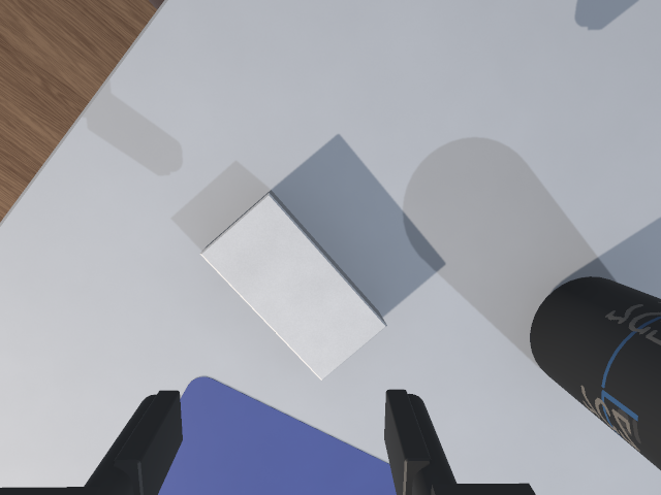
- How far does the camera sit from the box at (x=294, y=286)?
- 9.1 inches.
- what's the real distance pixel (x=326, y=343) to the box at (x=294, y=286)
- 1.4 inches.
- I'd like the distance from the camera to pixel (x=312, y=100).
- 9.4 inches.
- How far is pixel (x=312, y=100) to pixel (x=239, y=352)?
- 5.6 inches.
